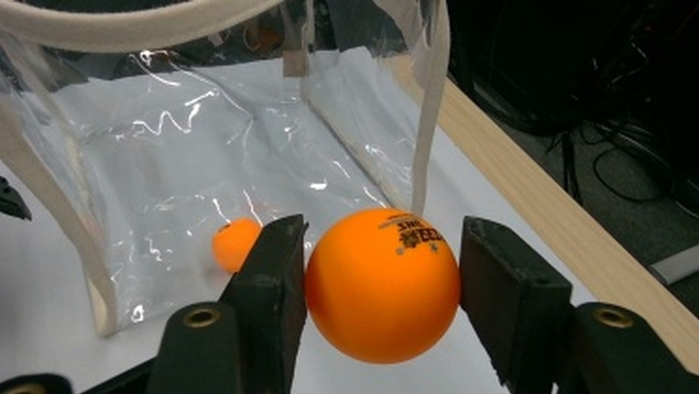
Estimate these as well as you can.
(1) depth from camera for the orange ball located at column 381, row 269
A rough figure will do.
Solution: I'd estimate 8 cm.
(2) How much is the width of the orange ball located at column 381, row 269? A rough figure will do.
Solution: About 3 cm across.
